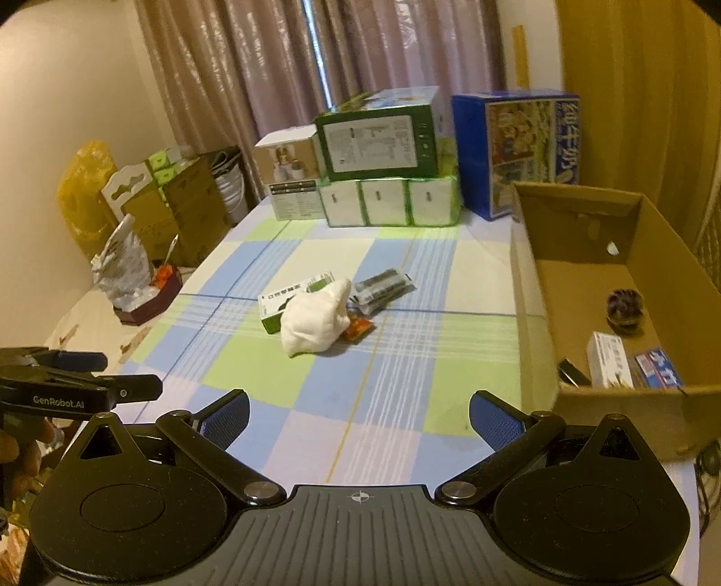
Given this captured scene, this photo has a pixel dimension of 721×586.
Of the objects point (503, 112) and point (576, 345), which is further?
point (503, 112)

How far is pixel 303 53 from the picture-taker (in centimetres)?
120.6

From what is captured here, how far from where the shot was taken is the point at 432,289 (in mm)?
472

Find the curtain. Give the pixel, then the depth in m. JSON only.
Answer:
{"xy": [253, 67], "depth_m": 1.278}

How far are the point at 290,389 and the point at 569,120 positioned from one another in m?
0.693

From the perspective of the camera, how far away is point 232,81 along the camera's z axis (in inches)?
51.86

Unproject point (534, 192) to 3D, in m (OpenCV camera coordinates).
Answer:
(0.237, -0.163, 0.394)

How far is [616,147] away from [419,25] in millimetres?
1010

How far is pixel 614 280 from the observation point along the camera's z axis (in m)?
0.403

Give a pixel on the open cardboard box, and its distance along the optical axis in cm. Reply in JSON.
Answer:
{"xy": [586, 279], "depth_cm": 41.7}

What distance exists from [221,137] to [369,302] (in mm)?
1732

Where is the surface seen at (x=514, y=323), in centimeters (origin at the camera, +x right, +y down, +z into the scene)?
(19.5, 1.4, 39.5)

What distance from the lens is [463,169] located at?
0.570m

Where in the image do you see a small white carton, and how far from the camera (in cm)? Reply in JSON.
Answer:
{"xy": [609, 366], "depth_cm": 27.6}

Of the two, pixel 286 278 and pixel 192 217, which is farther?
pixel 192 217

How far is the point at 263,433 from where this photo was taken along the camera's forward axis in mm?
343

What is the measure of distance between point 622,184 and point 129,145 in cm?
223.8

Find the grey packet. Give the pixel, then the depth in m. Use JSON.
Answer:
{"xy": [383, 288], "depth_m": 0.457}

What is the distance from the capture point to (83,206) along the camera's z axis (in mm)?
1122

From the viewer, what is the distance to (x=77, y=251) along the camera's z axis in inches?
50.01
